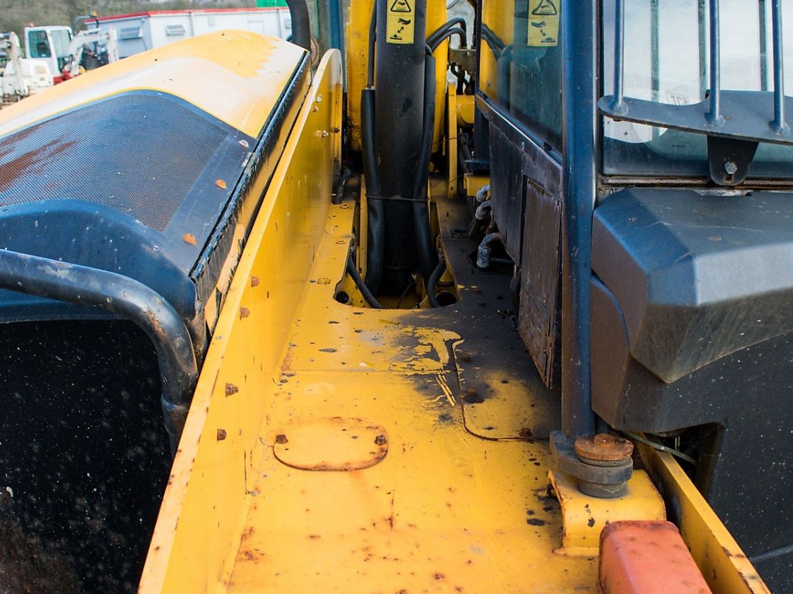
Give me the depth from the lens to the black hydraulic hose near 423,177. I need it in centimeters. 273.2 cm
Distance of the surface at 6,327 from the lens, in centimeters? 152.4 cm
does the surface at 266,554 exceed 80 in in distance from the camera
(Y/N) N
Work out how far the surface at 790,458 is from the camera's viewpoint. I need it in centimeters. 148.8 cm
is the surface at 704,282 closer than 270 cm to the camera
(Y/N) Y
